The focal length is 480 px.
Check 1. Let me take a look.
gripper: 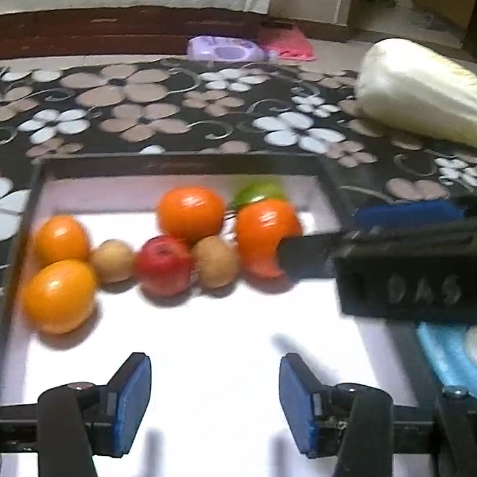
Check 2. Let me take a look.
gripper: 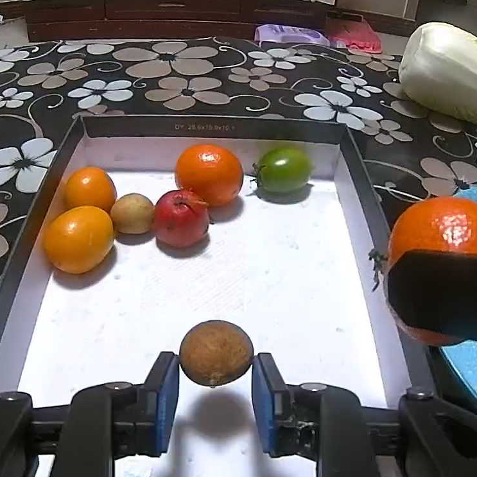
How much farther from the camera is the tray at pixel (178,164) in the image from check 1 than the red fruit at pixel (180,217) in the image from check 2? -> 0.038 m
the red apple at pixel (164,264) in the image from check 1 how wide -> 0.030 m
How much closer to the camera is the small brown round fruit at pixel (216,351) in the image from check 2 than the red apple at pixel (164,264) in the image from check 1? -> 0.086 m
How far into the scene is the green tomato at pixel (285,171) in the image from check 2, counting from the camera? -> 0.286 m
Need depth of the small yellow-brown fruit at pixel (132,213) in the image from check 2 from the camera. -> 0.256 m
